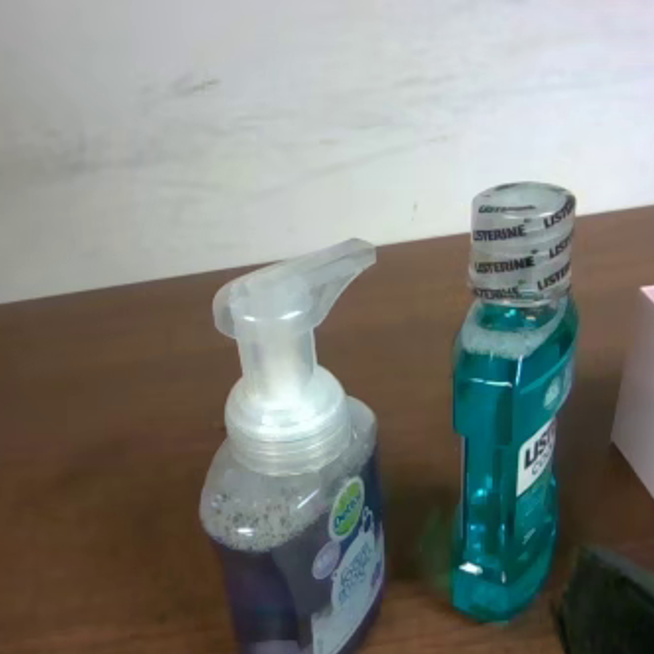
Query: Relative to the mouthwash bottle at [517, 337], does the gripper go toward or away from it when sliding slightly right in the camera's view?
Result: toward
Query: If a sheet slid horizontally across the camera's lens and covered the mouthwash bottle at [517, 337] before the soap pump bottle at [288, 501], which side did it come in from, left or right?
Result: right
